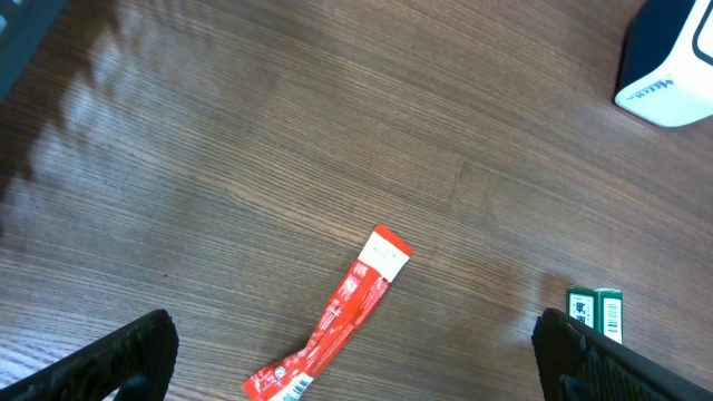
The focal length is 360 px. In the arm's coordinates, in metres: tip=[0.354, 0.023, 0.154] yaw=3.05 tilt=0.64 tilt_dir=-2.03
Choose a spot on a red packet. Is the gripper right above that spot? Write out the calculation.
Red packet: pixel (279, 383)
Spot straight below the gripper: (293, 280)
Error right in the picture ≈ -0.008 m
Error up in the picture ≈ -0.067 m
Picture right, in the arm's axes = (cos(yaw), sin(yaw)) = (cos(3.05), sin(3.05)) = (-0.996, 0.091)
Picture up, in the arm's axes = (-sin(yaw), cos(yaw)) = (-0.091, -0.996)
Move = error right × picture right + error up × picture up = -0.008 × (-0.996, 0.091) + (-0.067) × (-0.091, -0.996) = (0.014, 0.066) m
New position = tip + move = (0.354, 0.023) + (0.014, 0.066) = (0.368, 0.089) m
Length of the move = √(0.014² + 0.066²) = 0.067 m
Lined up (within 0.02 m)? 0.067 ≥ 0.02, so no
